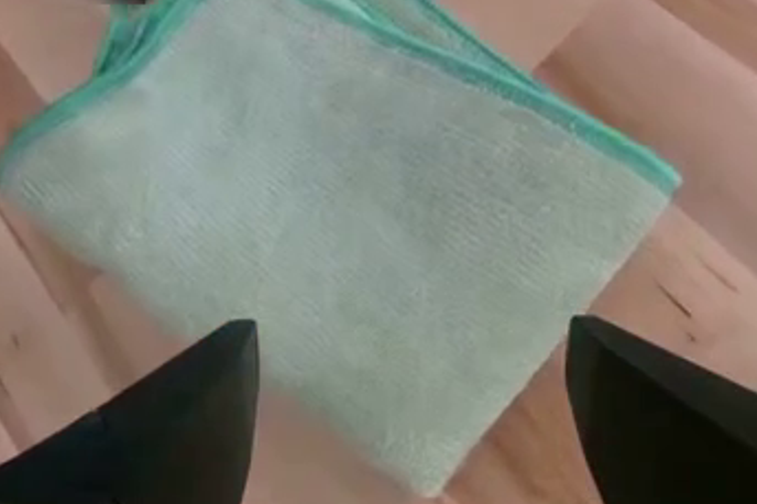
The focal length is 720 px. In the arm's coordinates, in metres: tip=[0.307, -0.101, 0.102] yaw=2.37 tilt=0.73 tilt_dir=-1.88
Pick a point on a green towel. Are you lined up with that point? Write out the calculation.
Green towel: pixel (322, 177)
Going straight down, the gripper lands at: (525, 391)
Error right in the image ≈ -0.063 m
Error up in the image ≈ 0.072 m
Image right, in the arm's axes = (cos(yaw), sin(yaw)) = (cos(2.37), sin(2.37)) = (-0.717, 0.697)
Image up, in the arm's axes = (-sin(yaw), cos(yaw)) = (-0.697, -0.717)
Move = error right × image right + error up × image up = -0.063 × (-0.717, 0.697) + 0.072 × (-0.697, -0.717) = (-0.005, -0.096) m
Target = tip + move = (0.307, -0.101) + (-0.005, -0.096) = (0.302, -0.197) m
Length of the move = √((-0.005)² + (-0.096)²) = 0.096 m
Lined up (within 0.02 m)? 0.096 ≥ 0.02, so no
